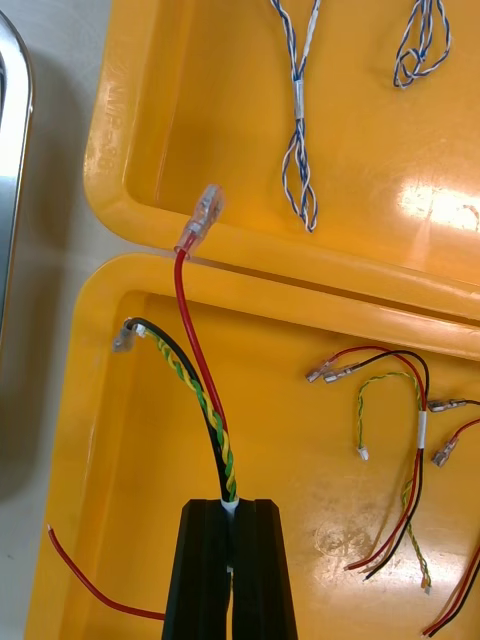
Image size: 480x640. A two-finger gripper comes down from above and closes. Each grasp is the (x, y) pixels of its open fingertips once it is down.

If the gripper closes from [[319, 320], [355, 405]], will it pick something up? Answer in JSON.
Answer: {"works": true}

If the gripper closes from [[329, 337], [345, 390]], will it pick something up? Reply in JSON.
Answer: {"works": true}

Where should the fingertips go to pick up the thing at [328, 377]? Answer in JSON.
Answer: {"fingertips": [[332, 338], [346, 388]]}

